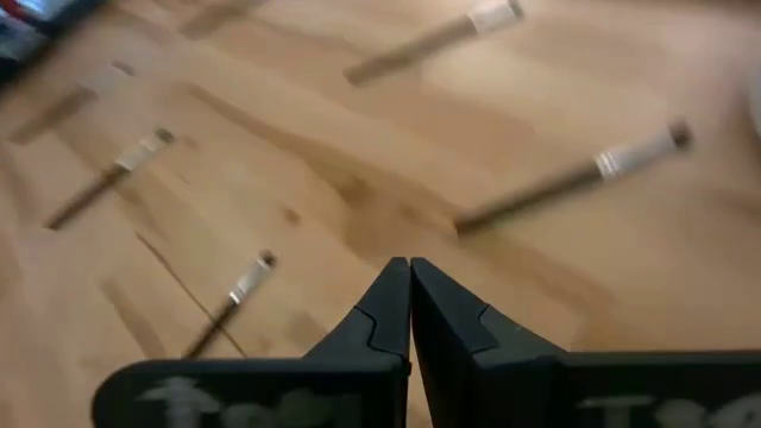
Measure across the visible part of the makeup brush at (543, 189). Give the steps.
Real span ~ 13.3 cm
Edges: (454, 223), (690, 134)
Span in pixels = sqrt((690 - 454)**2 + (223 - 134)**2) = 252 px
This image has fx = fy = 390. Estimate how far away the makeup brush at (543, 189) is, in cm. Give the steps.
Distance = focal length * real span / span in pixels = 390 * 13.3 / 252 = 20.6 cm
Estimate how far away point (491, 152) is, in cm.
23.8
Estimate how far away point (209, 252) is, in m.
0.272
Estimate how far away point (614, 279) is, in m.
0.184
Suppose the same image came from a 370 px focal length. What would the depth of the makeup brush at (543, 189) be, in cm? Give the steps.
Distance = focal length * real span / span in pixels = 370 * 13.3 / 252 = 19.5 cm
